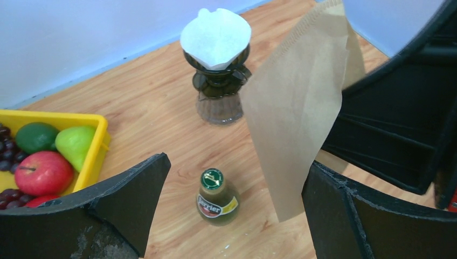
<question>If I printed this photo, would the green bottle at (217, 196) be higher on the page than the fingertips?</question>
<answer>No</answer>
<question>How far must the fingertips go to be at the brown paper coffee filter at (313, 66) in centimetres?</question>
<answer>Around 7.3 cm</answer>
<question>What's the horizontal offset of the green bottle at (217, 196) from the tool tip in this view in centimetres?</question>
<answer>Left: 1.6 cm</answer>
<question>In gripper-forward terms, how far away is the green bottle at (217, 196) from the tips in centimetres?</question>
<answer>Around 3.5 cm</answer>
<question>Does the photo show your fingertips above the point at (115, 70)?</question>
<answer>No</answer>
